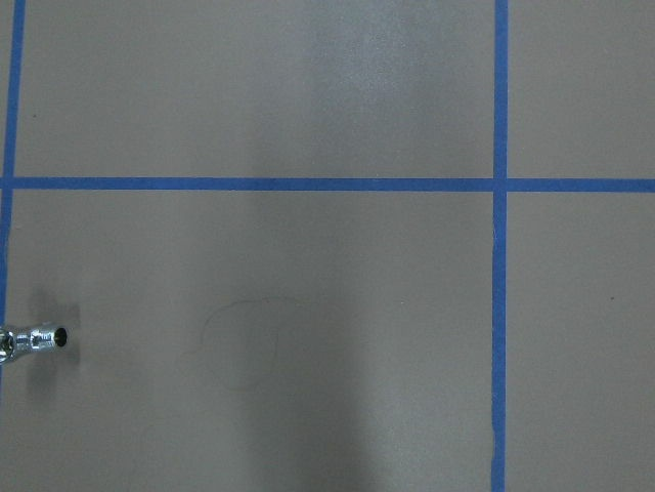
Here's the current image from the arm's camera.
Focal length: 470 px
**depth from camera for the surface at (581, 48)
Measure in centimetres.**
36.6 cm.

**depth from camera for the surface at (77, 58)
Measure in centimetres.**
39.8 cm.

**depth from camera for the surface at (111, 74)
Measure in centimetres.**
39.5 cm.

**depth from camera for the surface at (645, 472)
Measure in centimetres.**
34.7 cm.

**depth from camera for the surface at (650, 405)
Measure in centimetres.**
34.9 cm.

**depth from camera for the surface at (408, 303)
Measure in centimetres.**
36.7 cm.

